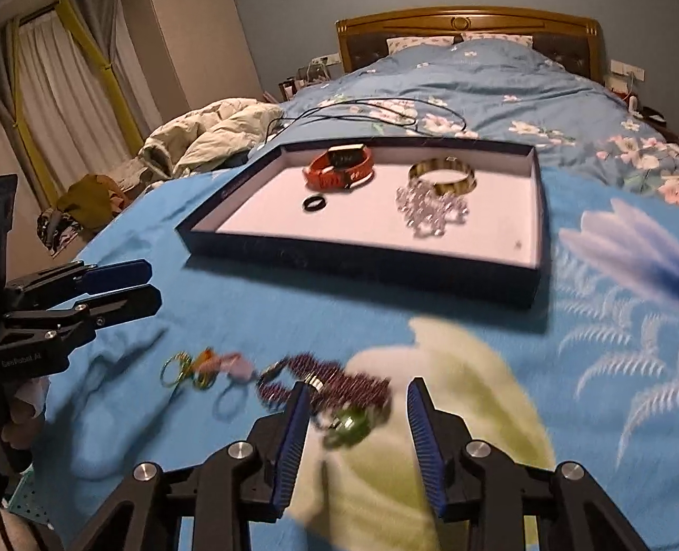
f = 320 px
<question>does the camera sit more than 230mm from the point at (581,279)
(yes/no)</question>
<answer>No.</answer>
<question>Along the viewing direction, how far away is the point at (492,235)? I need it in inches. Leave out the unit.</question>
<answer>8.4</answer>
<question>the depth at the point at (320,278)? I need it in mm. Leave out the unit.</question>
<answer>221</answer>
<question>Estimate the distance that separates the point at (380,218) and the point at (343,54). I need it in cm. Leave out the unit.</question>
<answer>244.0</answer>
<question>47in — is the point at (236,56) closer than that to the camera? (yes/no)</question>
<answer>No.</answer>
